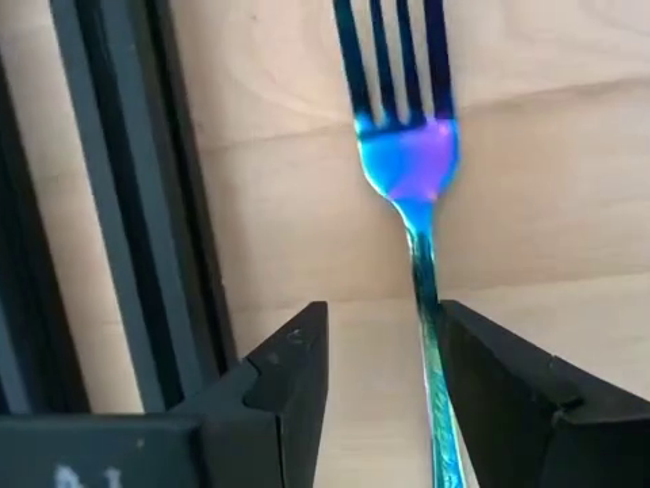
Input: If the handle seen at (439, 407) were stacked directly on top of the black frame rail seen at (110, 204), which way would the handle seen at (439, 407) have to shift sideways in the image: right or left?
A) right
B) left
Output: B
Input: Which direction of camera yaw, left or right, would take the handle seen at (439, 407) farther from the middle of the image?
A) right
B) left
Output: B
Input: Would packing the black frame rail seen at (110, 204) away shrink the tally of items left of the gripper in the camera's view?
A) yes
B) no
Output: A
